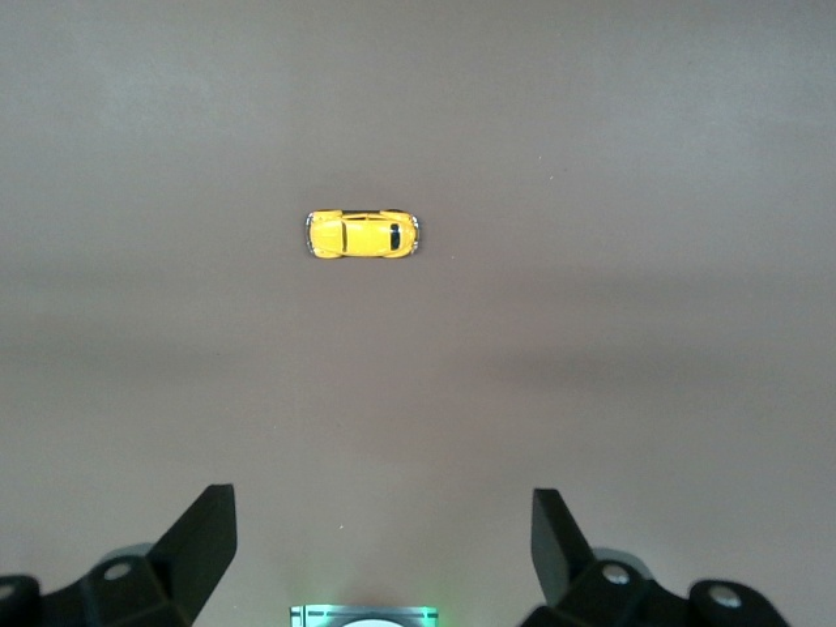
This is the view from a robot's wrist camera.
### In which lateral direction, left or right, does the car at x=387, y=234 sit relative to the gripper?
Left for the car at x=387, y=234.

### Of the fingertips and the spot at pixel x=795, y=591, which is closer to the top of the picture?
The fingertips are closer to the top edge than the spot at pixel x=795, y=591.

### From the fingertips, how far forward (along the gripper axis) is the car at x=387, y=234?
Roughly 33.9 centimeters.

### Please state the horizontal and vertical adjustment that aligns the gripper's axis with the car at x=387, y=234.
The gripper should go 1.9 centimeters left and 9.9 centimeters up.

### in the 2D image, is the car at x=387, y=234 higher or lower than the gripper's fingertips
The car at x=387, y=234 is higher in the 2D image.

